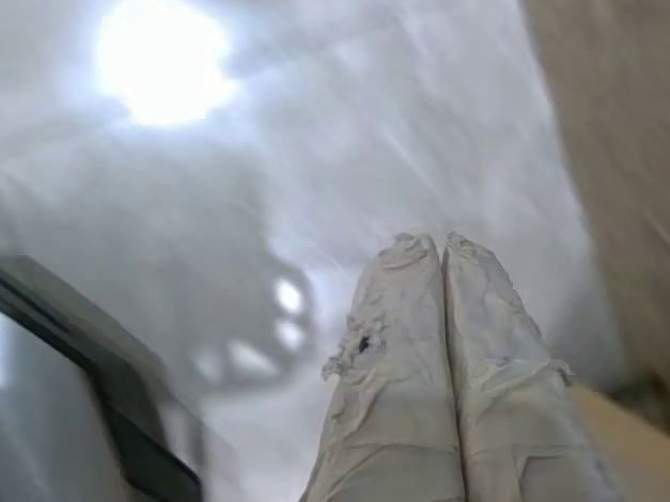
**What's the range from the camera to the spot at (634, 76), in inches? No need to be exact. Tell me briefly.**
Looking through the camera, the spot at (634, 76) is about 22 inches away.

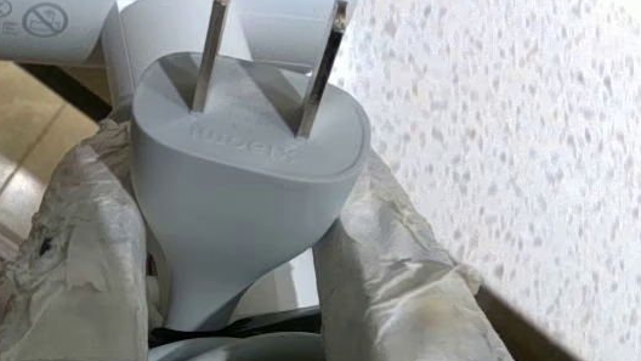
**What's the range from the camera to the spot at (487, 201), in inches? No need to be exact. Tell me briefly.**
Looking through the camera, the spot at (487, 201) is about 12 inches away.

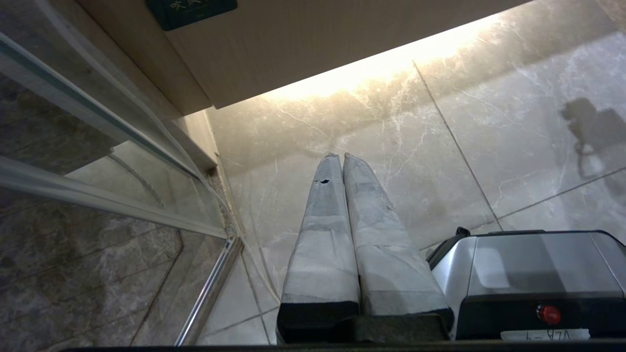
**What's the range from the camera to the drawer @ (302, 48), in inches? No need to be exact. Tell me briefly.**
Looking through the camera, the drawer @ (302, 48) is about 19 inches away.

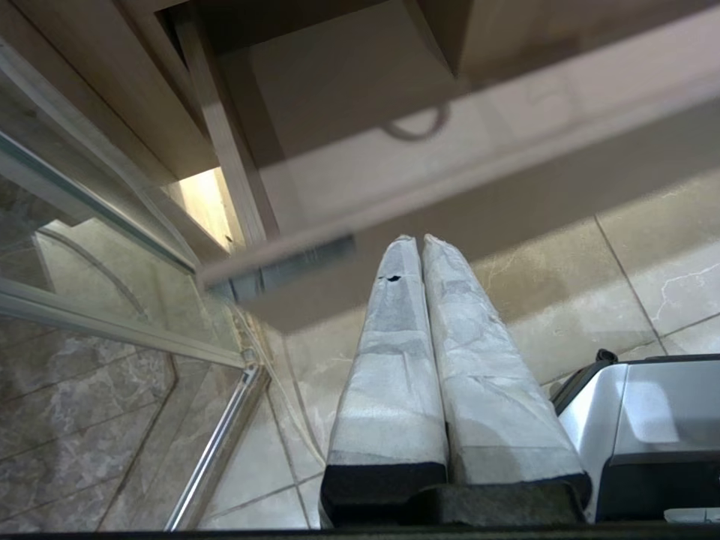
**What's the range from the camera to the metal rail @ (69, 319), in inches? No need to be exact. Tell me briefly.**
Looking through the camera, the metal rail @ (69, 319) is about 12 inches away.

